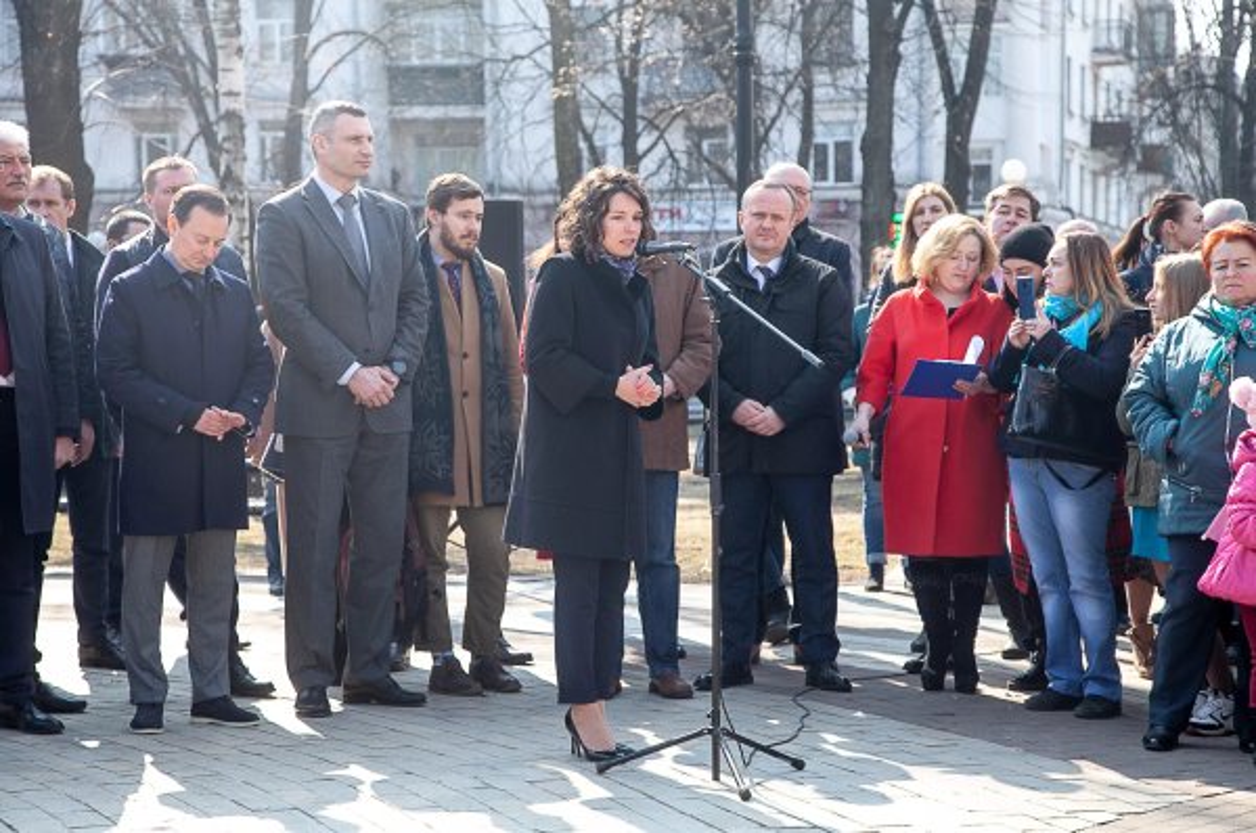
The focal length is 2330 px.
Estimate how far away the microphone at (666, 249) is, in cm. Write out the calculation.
Edge pixels: (638, 250), (695, 248)
Real size across the view: about 19.4 cm
Size in the image = sqrt((695 - 638)^2 + (250 - 248)^2) = 57 px
Depth = focal length * real size / size in the image = 2330 * 19.4 / 57 = 793.0 cm
